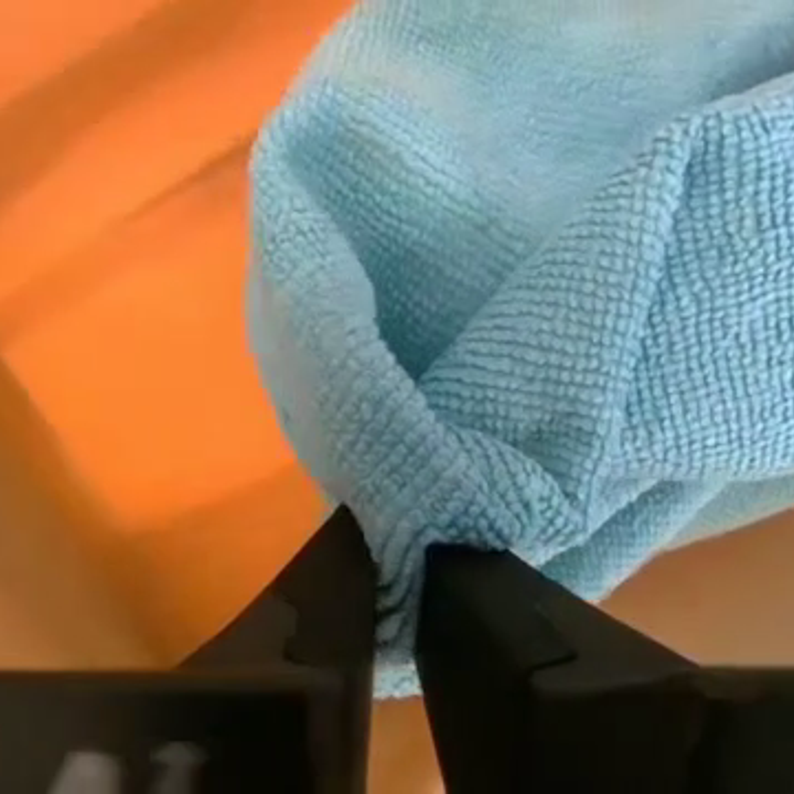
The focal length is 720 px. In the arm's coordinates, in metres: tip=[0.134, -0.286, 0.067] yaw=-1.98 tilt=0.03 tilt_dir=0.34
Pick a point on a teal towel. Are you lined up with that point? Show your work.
Teal towel: pixel (411, 519)
Spot straight below the gripper: (363, 381)
Offset right in the picture ~ 0.002 m
Offset up in the picture ~ 0.012 m, after correcting for the viewing angle (in raw pixels, the point is below the landing spot)
Picture right, in the arm's axes = (cos(yaw), sin(yaw)) = (cos(-1.98), sin(-1.98)) = (-0.398, -0.917)
Picture up, in the arm's axes = (-sin(yaw), cos(yaw)) = (0.917, -0.398)
Move = offset right * picture right + offset up * picture up = 0.002 * (-0.398, -0.917) + 0.012 * (0.917, -0.398) = (0.010, -0.007) m
Target = tip + move = (0.134, -0.286) + (0.010, -0.007) = (0.144, -0.293) m
Distance to move = sqrt(0.010**2 + (-0.007)**2) = 0.012 m
Lined up (within 0.02 m)? 0.012 < 0.02, so yes
